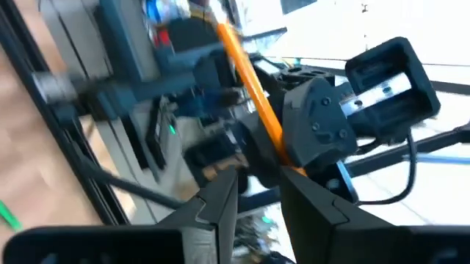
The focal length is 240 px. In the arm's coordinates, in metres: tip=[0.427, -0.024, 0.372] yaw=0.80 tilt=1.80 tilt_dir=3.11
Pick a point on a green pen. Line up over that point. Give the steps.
Green pen: at (12, 221)
Going straight down, the gripper lands: left of the picture
Gap right in the picture ≈ -0.117 m (as if seen from straight overhead; perspective puts the point's pixel right of the landing spot)
Gap up in the picture ≈ 0.271 m
Picture right, in the arm's axes = (cos(yaw), sin(yaw)) = (cos(0.80), sin(0.80)) = (0.697, 0.717)
Picture up, in the arm's axes = (-sin(yaw), cos(yaw)) = (-0.717, 0.697)
Move = gap right · picture right + gap up · picture up = -0.117 · (0.697, 0.717) + 0.271 · (-0.717, 0.697) = (-0.276, 0.105) m
New position = tip + move = (0.427, -0.024) + (-0.276, 0.105) = (0.151, 0.081) m
Distance to move = √((-0.276)² + 0.105²) = 0.295 m
Already lined up (within 0.02 m)? 0.295 ≥ 0.02, so no
